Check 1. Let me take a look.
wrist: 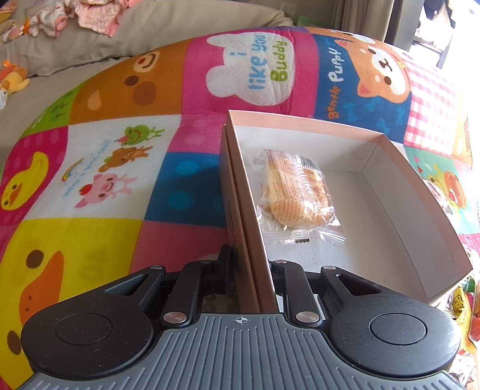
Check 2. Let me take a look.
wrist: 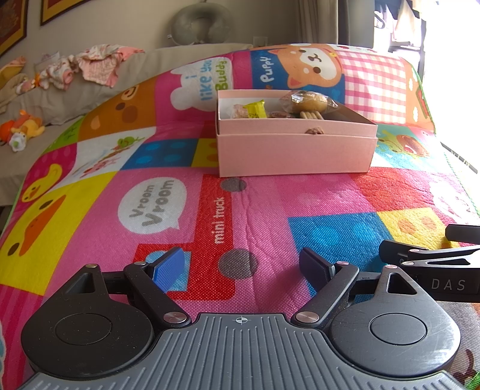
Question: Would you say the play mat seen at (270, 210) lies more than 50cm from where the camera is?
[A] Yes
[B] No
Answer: B

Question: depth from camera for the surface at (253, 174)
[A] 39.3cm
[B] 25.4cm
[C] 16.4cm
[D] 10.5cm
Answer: B

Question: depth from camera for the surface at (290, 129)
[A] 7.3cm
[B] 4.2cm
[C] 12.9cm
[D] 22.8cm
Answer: D

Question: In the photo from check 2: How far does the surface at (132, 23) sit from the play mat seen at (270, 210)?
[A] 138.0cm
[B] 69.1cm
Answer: A

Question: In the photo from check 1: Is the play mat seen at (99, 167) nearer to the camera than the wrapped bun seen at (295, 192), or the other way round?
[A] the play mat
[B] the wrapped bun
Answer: B

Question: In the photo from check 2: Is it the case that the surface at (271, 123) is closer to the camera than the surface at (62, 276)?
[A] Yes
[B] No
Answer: B

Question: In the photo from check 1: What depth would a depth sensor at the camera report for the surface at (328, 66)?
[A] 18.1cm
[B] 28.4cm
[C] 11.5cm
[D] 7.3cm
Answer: B

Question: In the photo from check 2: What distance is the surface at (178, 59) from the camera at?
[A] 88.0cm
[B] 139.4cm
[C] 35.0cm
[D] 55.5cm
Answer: A

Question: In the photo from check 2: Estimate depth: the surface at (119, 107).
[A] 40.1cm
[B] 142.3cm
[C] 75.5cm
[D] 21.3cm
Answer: A

